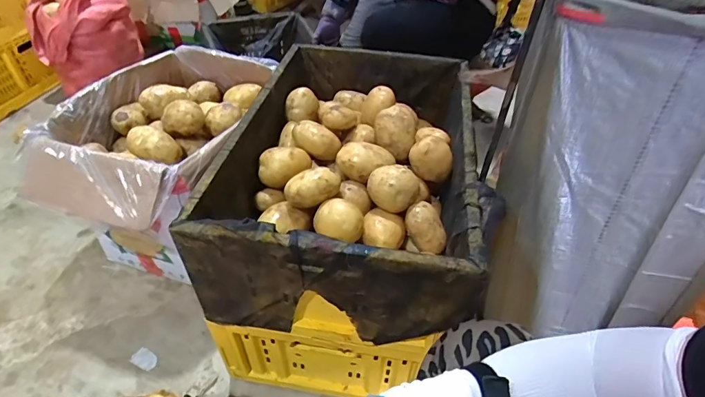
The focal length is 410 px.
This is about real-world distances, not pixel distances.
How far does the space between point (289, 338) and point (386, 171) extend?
31.6cm

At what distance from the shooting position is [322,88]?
1.011m

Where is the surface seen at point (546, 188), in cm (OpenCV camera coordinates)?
(24.6, -1.3, 52.4)

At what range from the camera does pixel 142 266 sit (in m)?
0.992

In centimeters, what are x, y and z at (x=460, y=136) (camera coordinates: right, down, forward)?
(19.2, -11.2, 73.8)

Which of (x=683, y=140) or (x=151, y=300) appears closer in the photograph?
(x=683, y=140)

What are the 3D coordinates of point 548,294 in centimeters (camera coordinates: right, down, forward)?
(27.7, 13.5, 57.9)

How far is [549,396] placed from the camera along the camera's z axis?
32.8 centimetres

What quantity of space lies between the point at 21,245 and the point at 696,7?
1.432 meters

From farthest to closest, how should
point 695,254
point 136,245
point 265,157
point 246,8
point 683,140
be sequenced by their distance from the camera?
1. point 246,8
2. point 136,245
3. point 265,157
4. point 695,254
5. point 683,140

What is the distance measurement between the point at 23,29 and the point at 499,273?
182.1 centimetres

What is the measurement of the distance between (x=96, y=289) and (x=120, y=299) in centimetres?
7.3

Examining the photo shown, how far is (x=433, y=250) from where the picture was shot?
683 millimetres

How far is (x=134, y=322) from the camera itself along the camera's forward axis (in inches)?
35.36

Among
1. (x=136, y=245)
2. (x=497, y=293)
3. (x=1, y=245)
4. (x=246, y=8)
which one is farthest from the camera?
(x=246, y=8)

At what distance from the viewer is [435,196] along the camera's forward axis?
2.800 ft

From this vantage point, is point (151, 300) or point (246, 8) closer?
point (151, 300)

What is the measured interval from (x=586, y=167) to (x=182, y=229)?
1.650 feet

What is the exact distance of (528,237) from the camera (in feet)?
1.879

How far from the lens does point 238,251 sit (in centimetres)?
53.6

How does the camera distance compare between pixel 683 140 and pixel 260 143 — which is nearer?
pixel 683 140

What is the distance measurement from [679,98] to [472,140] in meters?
0.294

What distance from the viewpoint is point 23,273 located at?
1026 mm
